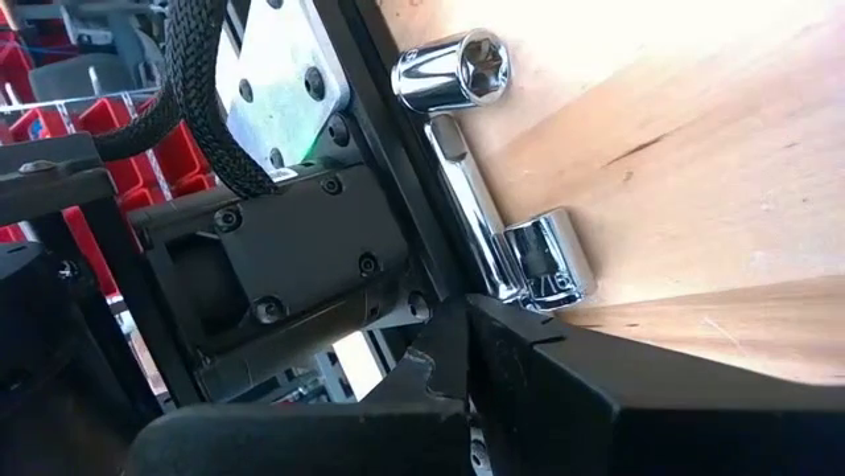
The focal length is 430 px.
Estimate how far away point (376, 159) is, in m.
0.12
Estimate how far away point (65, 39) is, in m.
2.91
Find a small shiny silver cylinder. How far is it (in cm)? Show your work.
Position in the image: (450, 74)
Endpoints: (441, 40), (461, 108)
Apparent size = √((461 − 441)² + (108 − 40)²) = 71 px
Real size ≈ 1.6 cm
Distance = focal length × real size ÷ apparent size = 430 × 1.6 ÷ 71 = 9.7 cm
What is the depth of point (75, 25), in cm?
288.1
